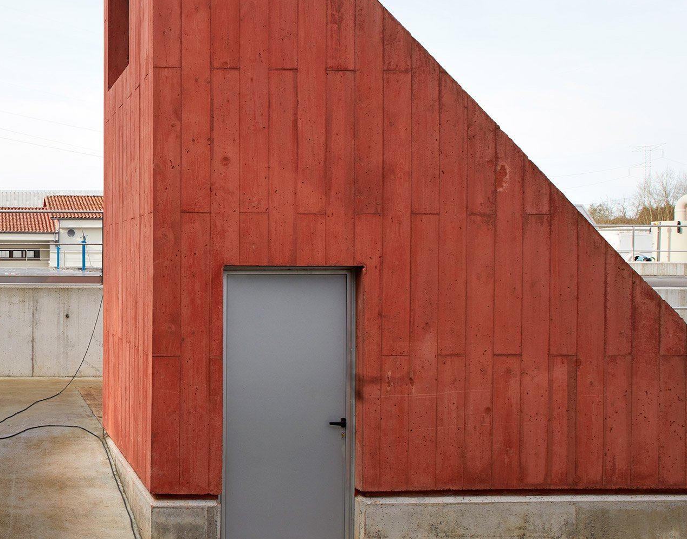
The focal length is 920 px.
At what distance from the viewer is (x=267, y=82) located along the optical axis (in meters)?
6.98

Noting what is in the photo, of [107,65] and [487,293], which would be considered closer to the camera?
[487,293]

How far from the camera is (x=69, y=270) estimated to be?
24973 mm

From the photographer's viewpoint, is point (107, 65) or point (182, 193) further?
point (107, 65)

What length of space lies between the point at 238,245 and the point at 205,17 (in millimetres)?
1762

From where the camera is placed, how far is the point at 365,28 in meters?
7.12

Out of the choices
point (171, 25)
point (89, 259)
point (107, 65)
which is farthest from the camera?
point (89, 259)

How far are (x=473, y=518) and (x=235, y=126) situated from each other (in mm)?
3587

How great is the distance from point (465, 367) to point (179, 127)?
2.93 m

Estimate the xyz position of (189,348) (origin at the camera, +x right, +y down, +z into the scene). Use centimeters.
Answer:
(-117, 59, 696)

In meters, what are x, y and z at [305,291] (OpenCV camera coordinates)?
(-0.30, 0.17, 7.33)

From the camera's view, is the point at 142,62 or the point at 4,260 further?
the point at 4,260

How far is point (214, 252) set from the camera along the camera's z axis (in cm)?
697

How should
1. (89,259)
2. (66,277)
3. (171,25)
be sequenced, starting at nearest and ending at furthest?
(171,25) → (66,277) → (89,259)

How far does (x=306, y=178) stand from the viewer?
280 inches

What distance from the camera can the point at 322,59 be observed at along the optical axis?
23.1ft

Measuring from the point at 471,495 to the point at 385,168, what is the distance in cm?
267

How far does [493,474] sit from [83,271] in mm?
18881

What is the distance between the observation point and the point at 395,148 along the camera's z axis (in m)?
7.25

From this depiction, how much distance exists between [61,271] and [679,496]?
19651mm

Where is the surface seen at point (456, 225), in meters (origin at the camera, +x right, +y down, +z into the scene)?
(0.89, -0.36, 7.40)

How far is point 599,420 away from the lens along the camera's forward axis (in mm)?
7722

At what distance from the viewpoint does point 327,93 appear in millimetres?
7086
